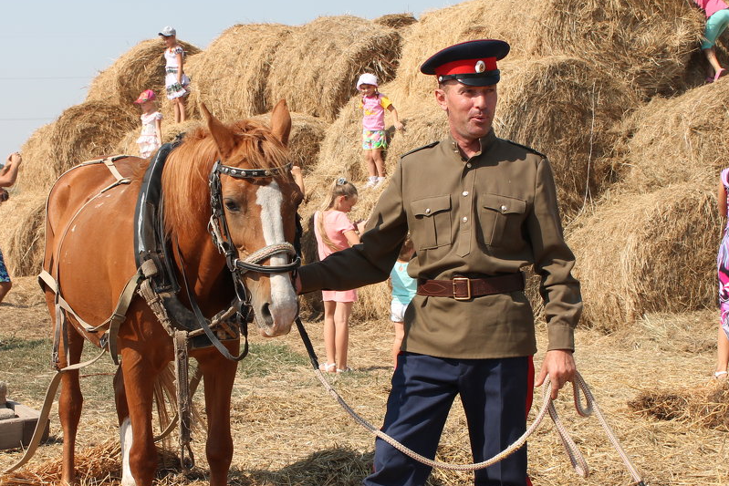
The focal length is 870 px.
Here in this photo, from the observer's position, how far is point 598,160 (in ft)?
30.4

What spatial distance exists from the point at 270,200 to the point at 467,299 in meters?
0.70

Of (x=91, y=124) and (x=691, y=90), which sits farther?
(x=91, y=124)

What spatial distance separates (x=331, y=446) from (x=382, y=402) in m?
1.36

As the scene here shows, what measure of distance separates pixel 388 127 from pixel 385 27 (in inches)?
125

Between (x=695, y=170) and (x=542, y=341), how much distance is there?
2228mm

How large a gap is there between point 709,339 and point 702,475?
10.8 ft

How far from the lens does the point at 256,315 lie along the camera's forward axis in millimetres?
2754

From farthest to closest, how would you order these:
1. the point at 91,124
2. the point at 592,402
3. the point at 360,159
the point at 91,124 > the point at 360,159 > the point at 592,402

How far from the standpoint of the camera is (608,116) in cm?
930

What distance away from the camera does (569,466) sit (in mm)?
4570

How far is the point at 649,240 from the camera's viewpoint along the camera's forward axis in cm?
787

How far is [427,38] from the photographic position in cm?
1090

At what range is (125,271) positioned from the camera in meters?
3.38

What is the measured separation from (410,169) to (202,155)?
2.41 feet

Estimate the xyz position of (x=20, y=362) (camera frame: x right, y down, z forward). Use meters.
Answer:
(-2.98, 1.03, 7.35)

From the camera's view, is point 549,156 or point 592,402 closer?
point 592,402

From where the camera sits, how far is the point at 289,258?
276cm

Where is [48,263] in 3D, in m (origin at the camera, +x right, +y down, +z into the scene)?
(-1.64, 0.10, 4.45)

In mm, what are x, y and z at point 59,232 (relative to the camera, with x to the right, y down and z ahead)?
(-1565, -53, 4402)

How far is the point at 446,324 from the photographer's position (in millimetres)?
2790

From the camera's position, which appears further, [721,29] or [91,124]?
[91,124]

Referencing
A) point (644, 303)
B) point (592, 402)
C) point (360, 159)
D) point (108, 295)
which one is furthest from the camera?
point (360, 159)
